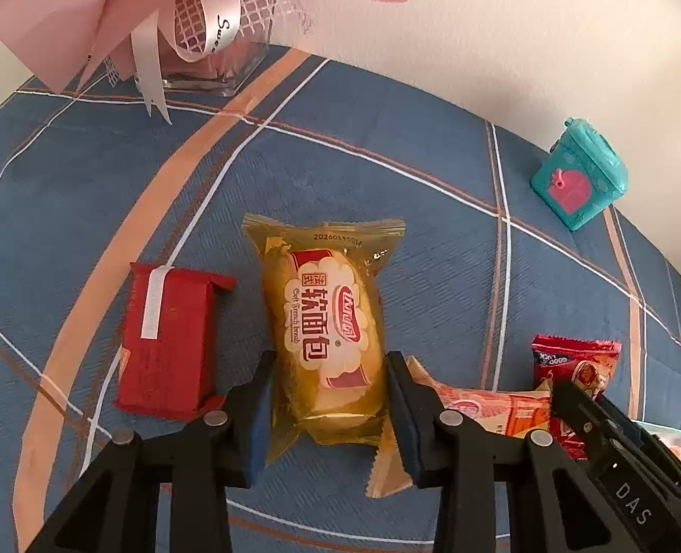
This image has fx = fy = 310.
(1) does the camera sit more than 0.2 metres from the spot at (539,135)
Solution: Yes
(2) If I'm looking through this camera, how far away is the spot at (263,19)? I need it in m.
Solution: Seen from the camera, the spot at (263,19) lies at a depth of 0.128 metres.
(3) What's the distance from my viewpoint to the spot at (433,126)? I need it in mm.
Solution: The estimated depth of the spot at (433,126) from the camera is 255 millimetres.
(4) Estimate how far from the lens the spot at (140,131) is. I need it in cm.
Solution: The depth of the spot at (140,131) is 18.6 centimetres.
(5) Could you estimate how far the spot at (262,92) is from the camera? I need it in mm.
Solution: In camera coordinates, the spot at (262,92) has a depth of 230 millimetres.
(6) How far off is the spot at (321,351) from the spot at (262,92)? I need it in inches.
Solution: The segment joining the spot at (262,92) and the spot at (321,351) has a length of 9.1 inches.
